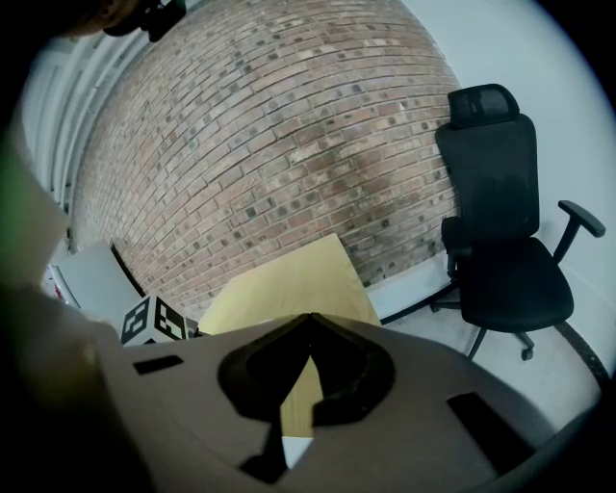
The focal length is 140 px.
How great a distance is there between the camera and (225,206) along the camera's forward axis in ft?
1.952

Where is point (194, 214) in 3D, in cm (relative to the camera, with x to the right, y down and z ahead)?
(-56.5, -13.8, 60.2)

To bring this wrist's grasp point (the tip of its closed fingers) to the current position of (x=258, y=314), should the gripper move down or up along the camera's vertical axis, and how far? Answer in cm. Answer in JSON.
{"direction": "down", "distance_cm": 14.4}

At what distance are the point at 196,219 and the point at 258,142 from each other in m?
0.471

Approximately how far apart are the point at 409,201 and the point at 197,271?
119.6 cm

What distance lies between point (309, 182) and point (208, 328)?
2.151ft

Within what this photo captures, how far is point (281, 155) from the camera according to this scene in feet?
1.713

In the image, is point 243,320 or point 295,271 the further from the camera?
point 295,271

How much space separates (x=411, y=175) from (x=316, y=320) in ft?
2.407

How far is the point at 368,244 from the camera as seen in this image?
0.671 metres

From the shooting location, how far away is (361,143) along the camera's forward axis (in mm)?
503

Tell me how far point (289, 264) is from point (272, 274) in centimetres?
7.6

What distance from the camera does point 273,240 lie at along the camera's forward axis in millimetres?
659

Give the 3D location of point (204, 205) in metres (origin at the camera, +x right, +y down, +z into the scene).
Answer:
(-0.495, -0.173, 0.588)

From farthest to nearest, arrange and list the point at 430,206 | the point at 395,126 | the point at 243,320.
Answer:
1. the point at 430,206
2. the point at 395,126
3. the point at 243,320

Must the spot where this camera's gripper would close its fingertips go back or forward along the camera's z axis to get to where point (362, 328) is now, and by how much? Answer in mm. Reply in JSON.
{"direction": "back", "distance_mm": 29}

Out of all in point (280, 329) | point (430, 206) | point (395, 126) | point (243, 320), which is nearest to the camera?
point (280, 329)

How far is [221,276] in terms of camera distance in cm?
74.0

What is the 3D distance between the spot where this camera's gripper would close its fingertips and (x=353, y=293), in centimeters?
21.0

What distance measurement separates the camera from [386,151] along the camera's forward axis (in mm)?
510

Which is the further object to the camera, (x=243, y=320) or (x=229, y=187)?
(x=229, y=187)

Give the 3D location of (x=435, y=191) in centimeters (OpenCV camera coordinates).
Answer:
(62.8, -25.4, 56.4)

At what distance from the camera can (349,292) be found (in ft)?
0.956

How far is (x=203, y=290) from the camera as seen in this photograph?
78.3 cm

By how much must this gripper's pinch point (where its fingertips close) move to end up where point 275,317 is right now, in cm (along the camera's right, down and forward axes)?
(-7.3, 12.8, 21.4)

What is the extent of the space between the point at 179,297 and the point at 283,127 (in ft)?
4.122

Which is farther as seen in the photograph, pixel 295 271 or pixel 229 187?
pixel 229 187
